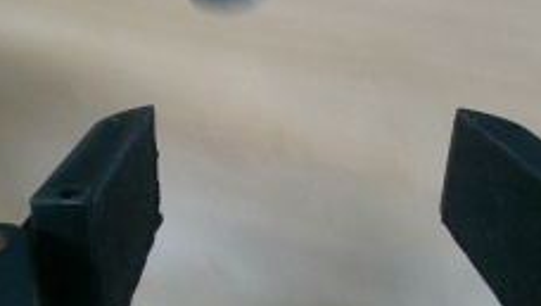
Input: What's the camera depth reading for the spot at pixel (x=34, y=126) in centimeters?
Output: About 23.9 cm.
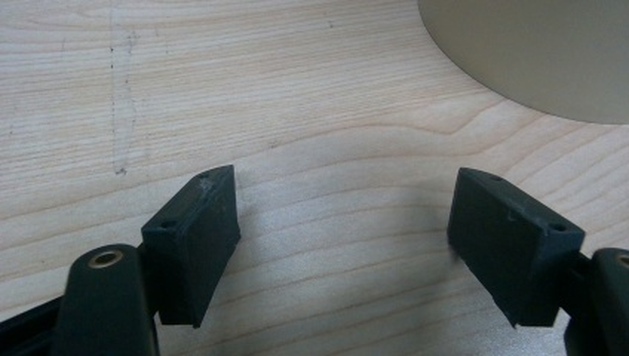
Input: What's the camera depth reading for the spot at pixel (x=245, y=295) in centimeters?
Output: About 9.9 cm.
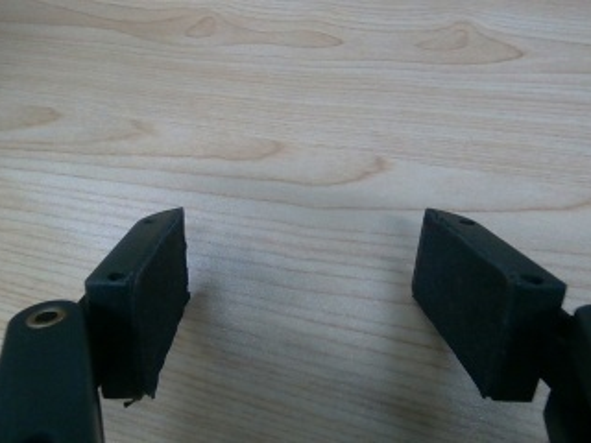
Input: What's the camera depth reading for the spot at pixel (x=189, y=414) in centimeters?
Output: About 9.2 cm.
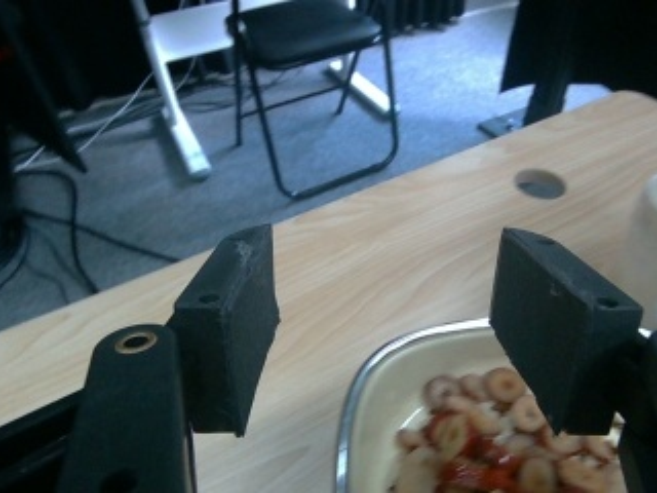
Input: What's the camera depth reading for the spot at pixel (x=419, y=339) in centimeters?
Output: About 17.2 cm.
